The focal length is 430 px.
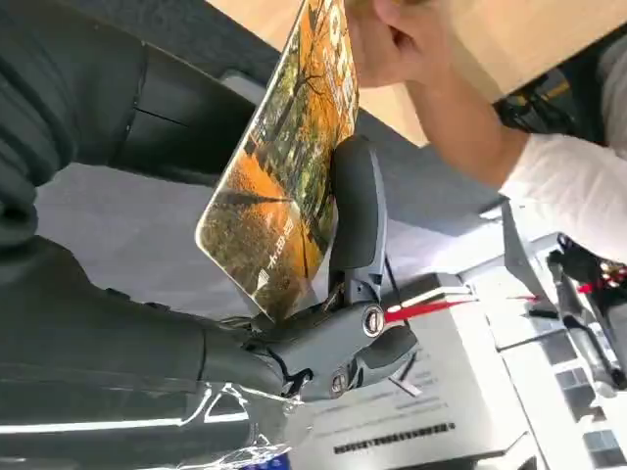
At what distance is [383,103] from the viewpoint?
1.797 ft

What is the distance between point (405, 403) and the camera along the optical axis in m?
5.353

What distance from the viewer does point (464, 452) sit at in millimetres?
4849

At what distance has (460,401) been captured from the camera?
4.971 meters

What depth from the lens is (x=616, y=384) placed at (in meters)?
1.628

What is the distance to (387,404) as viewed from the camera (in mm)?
5484

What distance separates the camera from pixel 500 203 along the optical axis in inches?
146.54

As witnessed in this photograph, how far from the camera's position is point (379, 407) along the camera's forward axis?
5533mm

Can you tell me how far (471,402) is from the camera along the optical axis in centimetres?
490.6
